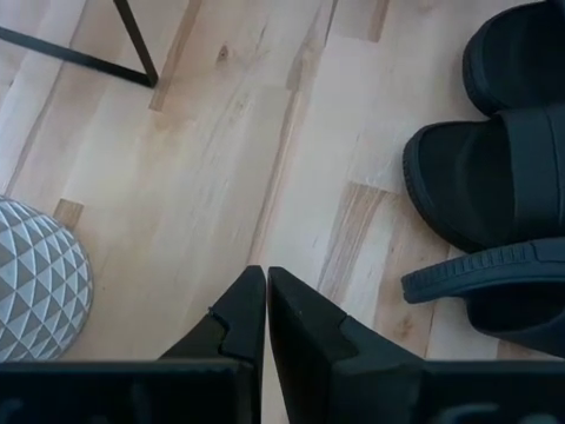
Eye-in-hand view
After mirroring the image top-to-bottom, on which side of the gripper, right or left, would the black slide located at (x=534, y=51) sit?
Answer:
right
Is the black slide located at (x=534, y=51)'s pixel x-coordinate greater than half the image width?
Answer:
yes
